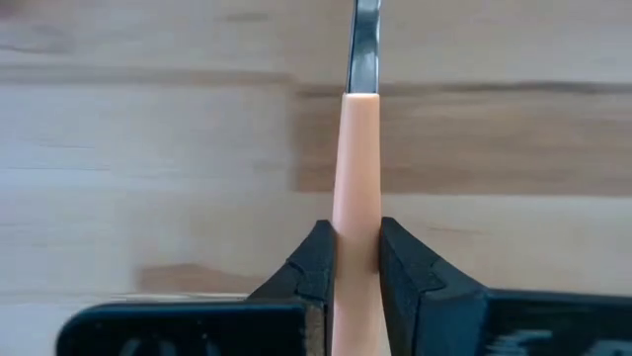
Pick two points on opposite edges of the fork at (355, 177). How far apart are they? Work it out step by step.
Physical size ≈ 1.3 cm
Opposite edges: (336, 177), (379, 177)
Size in pixels = 379 - 336 = 43 px
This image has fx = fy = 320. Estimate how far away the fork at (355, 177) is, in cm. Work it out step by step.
Depth = focal length × physical size / size in pixels = 320 × 1.3 / 43 = 9.7 cm
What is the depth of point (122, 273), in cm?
13.6
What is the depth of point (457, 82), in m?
0.12
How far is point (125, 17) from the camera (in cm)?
11.0
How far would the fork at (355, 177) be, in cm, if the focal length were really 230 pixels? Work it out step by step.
Depth = focal length × physical size / size in pixels = 230 × 1.3 / 43 = 7.0 cm
